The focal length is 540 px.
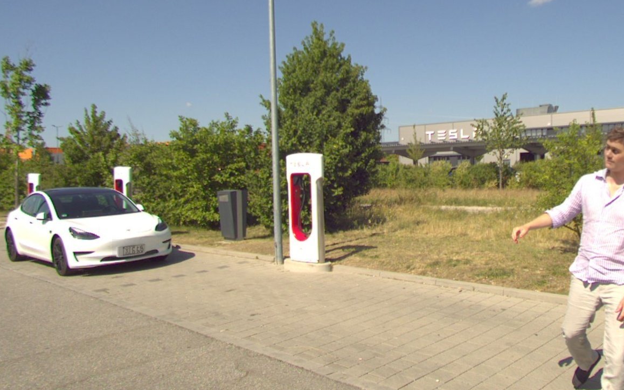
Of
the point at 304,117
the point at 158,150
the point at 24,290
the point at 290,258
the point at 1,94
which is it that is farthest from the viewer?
the point at 1,94

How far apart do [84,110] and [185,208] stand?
63.8ft

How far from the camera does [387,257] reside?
27.8 ft

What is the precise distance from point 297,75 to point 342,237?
5885mm

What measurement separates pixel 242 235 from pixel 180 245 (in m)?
1.42

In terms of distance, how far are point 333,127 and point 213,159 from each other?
12.1ft

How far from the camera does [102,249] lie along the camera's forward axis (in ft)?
30.8

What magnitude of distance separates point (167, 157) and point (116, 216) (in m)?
6.08

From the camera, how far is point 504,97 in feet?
95.8

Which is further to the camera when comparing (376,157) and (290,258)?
(376,157)

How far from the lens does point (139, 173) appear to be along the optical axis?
17326mm

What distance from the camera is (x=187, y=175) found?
15635mm

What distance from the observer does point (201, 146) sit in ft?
51.3

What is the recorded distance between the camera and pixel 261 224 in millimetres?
15542

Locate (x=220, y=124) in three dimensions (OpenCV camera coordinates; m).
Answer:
(-2.68, -2.05, 16.28)

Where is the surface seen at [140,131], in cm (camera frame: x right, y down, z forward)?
(-566, -207, 1872)

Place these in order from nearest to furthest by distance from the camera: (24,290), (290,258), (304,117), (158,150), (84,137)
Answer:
(24,290)
(290,258)
(304,117)
(158,150)
(84,137)

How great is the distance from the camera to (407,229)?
12.0 m

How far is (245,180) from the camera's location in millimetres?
13873

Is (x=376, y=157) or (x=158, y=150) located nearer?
(x=376, y=157)

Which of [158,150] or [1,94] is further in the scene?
[1,94]

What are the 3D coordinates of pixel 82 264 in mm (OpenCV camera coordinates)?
(-3701, 1093, 9322)

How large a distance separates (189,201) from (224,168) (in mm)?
2050
